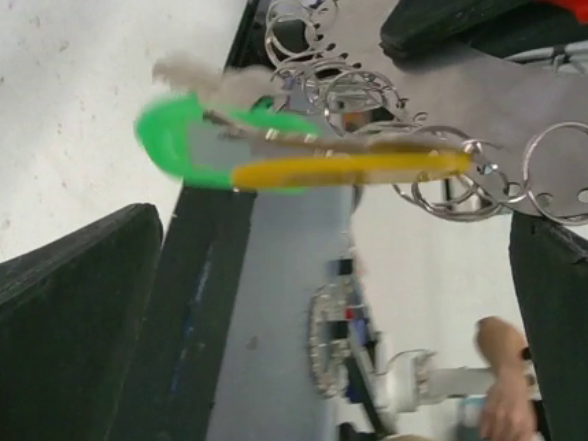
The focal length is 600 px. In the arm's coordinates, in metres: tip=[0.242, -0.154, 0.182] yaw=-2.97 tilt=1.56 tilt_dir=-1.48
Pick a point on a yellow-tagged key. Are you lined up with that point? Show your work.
Yellow-tagged key: pixel (351, 170)
Where the gripper would land if it went straight down: (332, 217)
Error right in the image ~ -0.007 m (measured parallel to the ground, though from here the point appears right of the landing spot)
Error up in the image ~ 0.008 m
Image right, in the arm's axes = (cos(yaw), sin(yaw)) = (cos(-2.97), sin(-2.97)) = (-0.985, -0.171)
Image up, in the arm's axes = (-sin(yaw), cos(yaw)) = (0.171, -0.985)
Move = error right * image right + error up * image up = -0.007 * (-0.985, -0.171) + 0.008 * (0.171, -0.985) = (0.008, -0.007) m
Goal = tip + move = (0.242, -0.154) + (0.008, -0.007) = (0.250, -0.161) m
Distance to move = sqrt(0.008**2 + (-0.007)**2) = 0.011 m
Lined up (within 0.02 m)? 0.011 < 0.02, so yes
